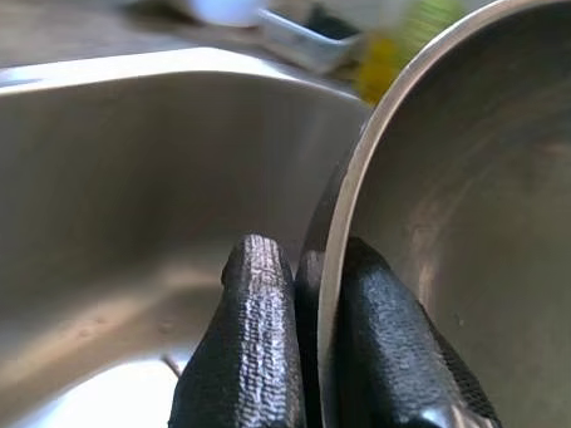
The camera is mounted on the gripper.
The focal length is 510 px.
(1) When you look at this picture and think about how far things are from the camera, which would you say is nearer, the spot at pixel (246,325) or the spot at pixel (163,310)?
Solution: The spot at pixel (246,325)
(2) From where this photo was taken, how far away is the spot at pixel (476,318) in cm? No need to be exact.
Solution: ~13 centimeters
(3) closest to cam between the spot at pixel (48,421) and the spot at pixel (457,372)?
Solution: The spot at pixel (457,372)
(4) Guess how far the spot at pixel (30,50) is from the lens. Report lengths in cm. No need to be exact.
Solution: ~32 centimeters
